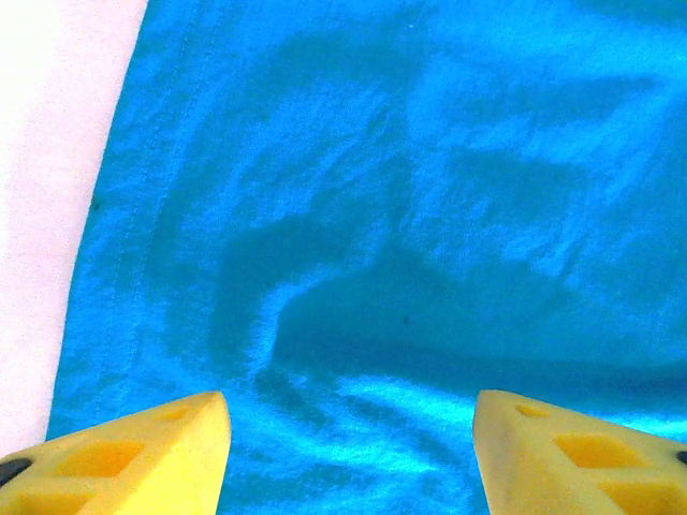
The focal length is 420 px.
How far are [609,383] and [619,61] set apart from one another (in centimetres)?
9.5

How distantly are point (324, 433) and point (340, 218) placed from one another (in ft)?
0.22

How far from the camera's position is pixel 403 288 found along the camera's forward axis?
0.408ft

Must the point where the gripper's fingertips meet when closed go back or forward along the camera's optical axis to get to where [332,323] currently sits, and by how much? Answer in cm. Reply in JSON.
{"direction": "forward", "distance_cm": 3.2}

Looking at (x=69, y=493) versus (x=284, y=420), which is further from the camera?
(x=284, y=420)

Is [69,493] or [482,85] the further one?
[482,85]

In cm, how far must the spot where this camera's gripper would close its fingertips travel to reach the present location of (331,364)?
3.4

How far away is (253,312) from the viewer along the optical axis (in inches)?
4.88

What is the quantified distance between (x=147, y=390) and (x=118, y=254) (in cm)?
4.2

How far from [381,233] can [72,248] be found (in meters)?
0.09

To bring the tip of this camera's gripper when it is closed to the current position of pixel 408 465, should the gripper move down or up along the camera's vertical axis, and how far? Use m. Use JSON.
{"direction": "down", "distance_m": 0.032}

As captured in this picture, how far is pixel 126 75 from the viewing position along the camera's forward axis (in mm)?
113

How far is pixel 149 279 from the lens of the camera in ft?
0.40

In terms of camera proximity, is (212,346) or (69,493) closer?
(69,493)

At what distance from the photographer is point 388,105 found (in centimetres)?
11.7

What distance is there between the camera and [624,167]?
12.1cm

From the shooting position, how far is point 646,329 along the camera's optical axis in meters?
0.13

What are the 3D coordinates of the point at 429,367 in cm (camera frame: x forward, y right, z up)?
(12.9, 2.6, -3.4)

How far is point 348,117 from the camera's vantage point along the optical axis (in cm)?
11.7

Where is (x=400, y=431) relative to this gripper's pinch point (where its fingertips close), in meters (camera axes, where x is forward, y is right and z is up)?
(0.038, 0.016, -0.020)

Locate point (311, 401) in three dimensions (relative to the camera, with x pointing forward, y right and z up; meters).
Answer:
(0.129, -0.010, -0.044)

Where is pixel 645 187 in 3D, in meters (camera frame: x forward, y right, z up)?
(0.122, 0.088, 0.020)

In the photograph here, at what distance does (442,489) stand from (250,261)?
0.314ft

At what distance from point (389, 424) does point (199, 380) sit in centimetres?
6.0

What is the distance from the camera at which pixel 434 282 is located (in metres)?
0.12
